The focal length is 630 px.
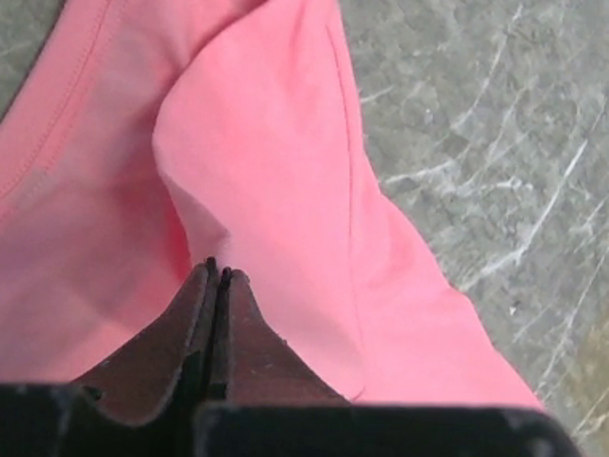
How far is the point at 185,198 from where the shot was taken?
0.235 meters

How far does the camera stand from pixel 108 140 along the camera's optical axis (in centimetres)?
22.4

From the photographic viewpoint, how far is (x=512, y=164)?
0.402 metres

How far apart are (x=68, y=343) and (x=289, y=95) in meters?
0.132

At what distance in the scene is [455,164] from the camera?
1.201 ft

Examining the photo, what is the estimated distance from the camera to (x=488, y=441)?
34 mm

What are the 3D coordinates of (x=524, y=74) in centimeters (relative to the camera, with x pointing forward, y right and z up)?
(38.5, 13.1, 9.3)

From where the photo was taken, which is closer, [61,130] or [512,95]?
[61,130]

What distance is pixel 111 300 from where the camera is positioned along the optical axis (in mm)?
237

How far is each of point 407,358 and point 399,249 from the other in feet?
0.222

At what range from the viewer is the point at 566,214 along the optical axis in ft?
1.519

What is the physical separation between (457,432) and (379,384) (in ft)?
1.069

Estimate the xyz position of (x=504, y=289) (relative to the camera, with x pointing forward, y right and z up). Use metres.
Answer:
(0.435, 0.132, -0.040)

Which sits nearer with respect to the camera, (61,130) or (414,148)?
(61,130)

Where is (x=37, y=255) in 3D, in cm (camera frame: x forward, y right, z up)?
(21.7, -9.6, -1.0)

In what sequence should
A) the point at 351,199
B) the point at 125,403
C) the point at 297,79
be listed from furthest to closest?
the point at 351,199 → the point at 297,79 → the point at 125,403

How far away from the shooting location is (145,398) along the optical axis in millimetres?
73

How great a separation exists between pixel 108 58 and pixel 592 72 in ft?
1.130

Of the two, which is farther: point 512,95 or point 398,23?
point 512,95

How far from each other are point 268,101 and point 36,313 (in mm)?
122

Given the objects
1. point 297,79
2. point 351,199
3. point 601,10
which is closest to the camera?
point 297,79

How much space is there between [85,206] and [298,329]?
4.04 inches

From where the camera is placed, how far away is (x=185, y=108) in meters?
0.234
